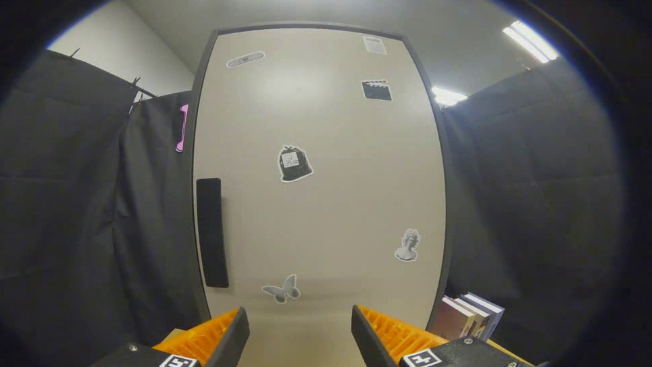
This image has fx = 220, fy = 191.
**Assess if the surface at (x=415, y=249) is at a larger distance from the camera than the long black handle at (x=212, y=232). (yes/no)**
yes

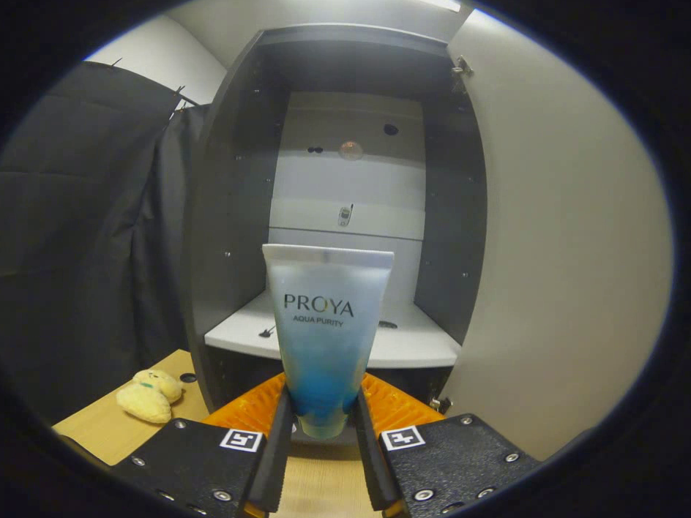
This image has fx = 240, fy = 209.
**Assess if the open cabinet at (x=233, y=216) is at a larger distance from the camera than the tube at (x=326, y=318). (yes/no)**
yes

